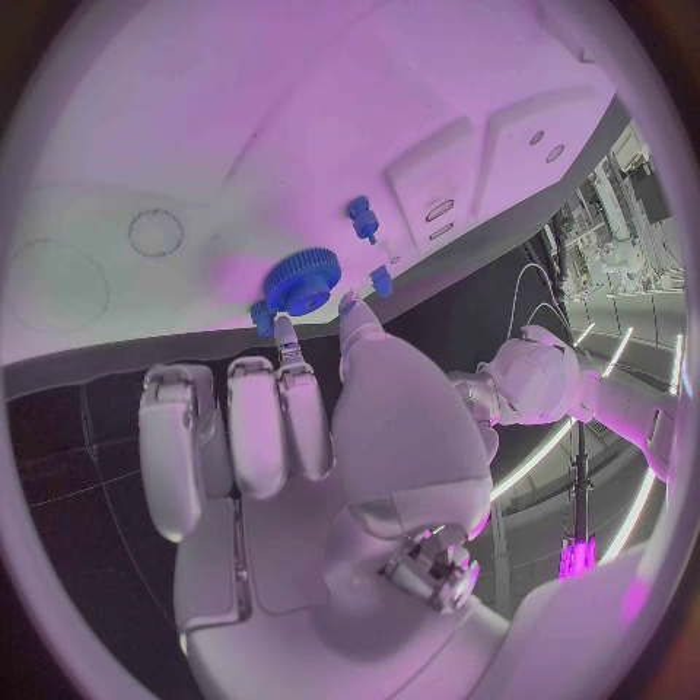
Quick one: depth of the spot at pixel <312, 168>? 69 mm.
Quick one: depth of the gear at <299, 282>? 127 mm.
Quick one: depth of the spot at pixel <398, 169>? 82 mm.
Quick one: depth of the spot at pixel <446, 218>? 135 mm.
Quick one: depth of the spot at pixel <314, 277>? 130 mm.
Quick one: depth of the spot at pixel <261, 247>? 98 mm.
